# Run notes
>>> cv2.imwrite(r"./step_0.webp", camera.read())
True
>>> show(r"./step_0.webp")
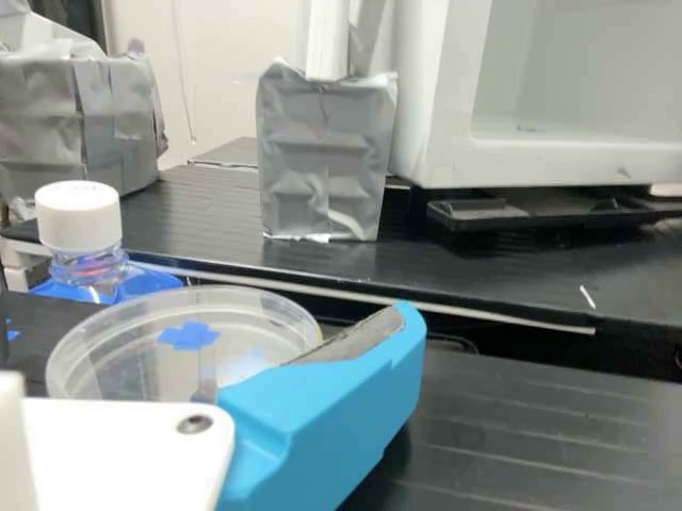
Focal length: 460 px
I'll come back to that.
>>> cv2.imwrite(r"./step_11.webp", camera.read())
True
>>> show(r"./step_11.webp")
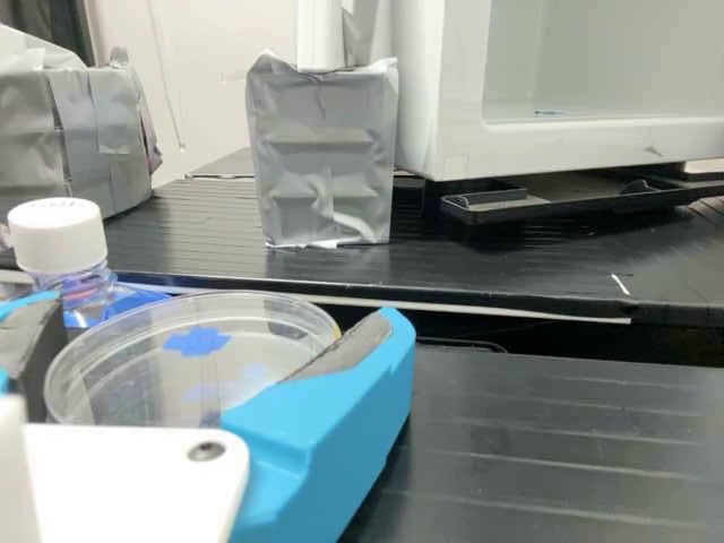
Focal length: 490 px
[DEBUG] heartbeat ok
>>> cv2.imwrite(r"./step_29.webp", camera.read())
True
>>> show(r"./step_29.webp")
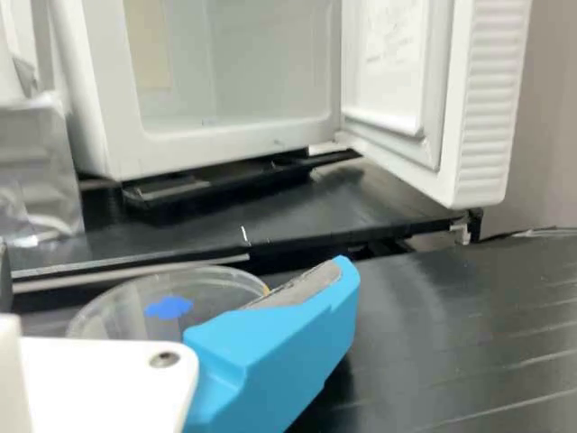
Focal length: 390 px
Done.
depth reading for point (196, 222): 14.1 inches.
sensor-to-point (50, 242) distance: 13.1 inches.
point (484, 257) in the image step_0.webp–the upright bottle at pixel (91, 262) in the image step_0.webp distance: 9.8 inches.
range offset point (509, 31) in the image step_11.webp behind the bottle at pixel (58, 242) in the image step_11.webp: 15.7 inches.
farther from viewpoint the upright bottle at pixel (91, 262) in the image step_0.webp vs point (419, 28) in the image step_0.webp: Point (419, 28) in the image step_0.webp.
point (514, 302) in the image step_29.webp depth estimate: 7.9 inches.
